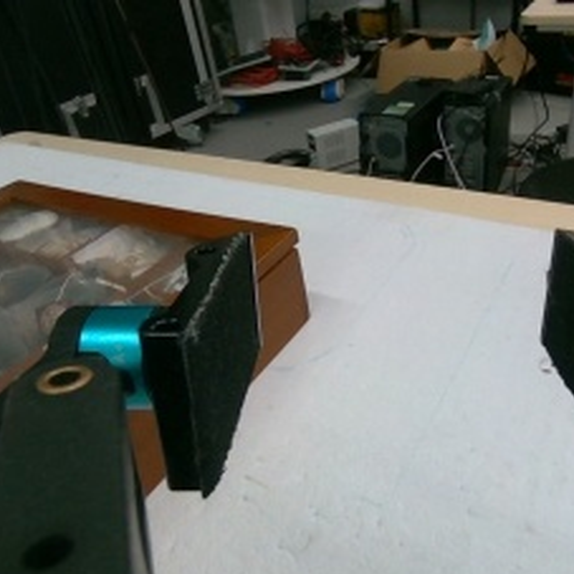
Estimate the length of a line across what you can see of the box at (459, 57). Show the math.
Actual span ≈ 66.1 cm
Endpoints: (380, 63), (527, 52)
Span in the image = √((527 - 380)² + (63 - 52)²) = 147 px
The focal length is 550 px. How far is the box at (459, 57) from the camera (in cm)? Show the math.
Distance from the camera = focal length × actual span / span in the image = 550 × 66.1 / 147 = 247.3 cm
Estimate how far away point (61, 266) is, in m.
0.320
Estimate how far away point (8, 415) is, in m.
0.065
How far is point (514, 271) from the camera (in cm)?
36.5
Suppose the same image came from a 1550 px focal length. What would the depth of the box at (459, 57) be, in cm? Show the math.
Distance from the camera = focal length × actual span / span in the image = 1550 × 66.1 / 147 = 697.0 cm
